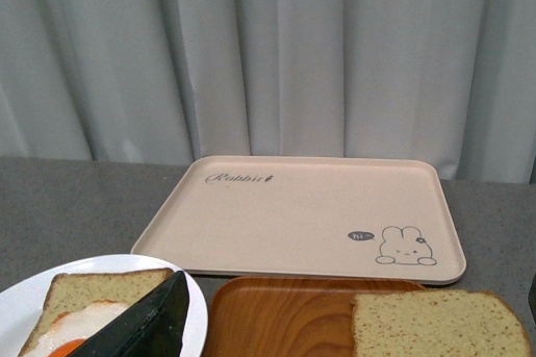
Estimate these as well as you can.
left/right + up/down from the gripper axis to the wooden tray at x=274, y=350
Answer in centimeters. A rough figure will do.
left by 5 / down by 24
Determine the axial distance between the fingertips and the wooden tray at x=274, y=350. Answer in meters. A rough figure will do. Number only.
0.17
